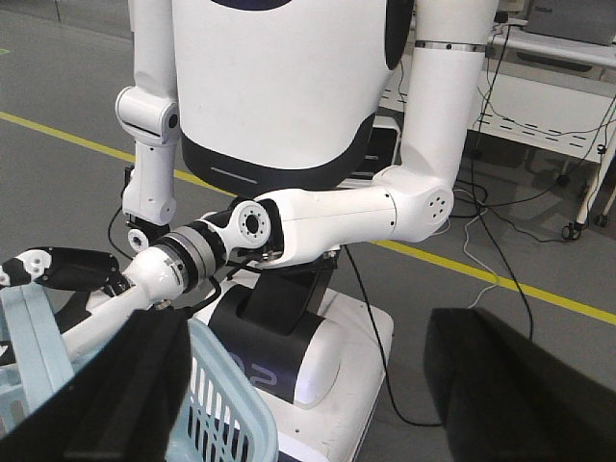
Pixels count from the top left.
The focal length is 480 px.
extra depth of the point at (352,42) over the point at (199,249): 94 mm.
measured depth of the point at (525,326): 1648 mm.
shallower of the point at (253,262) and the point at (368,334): The point at (253,262).
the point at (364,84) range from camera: 600 mm.
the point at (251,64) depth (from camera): 570 mm.
